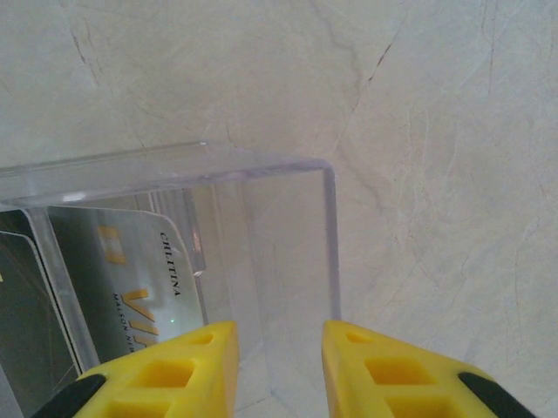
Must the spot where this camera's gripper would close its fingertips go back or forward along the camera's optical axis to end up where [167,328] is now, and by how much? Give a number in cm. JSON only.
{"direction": "forward", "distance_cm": 2.9}

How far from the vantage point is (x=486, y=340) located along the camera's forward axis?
0.213 metres

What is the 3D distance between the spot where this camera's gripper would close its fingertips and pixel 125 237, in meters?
0.060

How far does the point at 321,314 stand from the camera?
6.69 inches

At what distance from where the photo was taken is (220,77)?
12.7 centimetres

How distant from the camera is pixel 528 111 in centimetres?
17.3

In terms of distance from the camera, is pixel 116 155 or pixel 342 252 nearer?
pixel 116 155

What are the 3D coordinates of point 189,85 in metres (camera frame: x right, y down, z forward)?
(-0.031, -0.046, 0.125)

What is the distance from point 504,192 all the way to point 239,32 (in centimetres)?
15.9

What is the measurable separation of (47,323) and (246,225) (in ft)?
0.260

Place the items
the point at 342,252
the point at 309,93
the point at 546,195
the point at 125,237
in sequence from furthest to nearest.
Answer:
the point at 546,195
the point at 342,252
the point at 309,93
the point at 125,237

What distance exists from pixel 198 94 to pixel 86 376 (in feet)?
0.319

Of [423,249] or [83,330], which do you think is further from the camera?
[423,249]

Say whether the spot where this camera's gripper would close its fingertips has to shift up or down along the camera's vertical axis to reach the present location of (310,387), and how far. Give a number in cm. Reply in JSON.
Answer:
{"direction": "down", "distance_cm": 5.9}

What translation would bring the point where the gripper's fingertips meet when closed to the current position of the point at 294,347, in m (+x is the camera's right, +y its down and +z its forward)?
(0.008, 0.034, 0.078)

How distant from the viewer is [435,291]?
0.619 feet

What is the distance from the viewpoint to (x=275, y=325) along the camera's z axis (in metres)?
0.164

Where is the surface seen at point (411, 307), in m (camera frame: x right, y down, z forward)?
(0.075, 0.054, 0.187)

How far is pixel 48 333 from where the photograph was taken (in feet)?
0.389

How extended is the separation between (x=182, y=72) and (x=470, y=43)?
0.419 feet

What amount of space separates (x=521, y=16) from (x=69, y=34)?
189 mm

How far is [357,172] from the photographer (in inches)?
6.07

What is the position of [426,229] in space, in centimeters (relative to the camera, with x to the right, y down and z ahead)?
(7.8, 1.0, 17.5)

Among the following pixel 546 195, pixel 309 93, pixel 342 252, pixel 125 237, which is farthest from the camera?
pixel 546 195

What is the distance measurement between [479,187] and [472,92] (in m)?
0.049

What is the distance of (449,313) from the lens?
19.7cm

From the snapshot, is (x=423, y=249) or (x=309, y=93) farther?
(x=423, y=249)
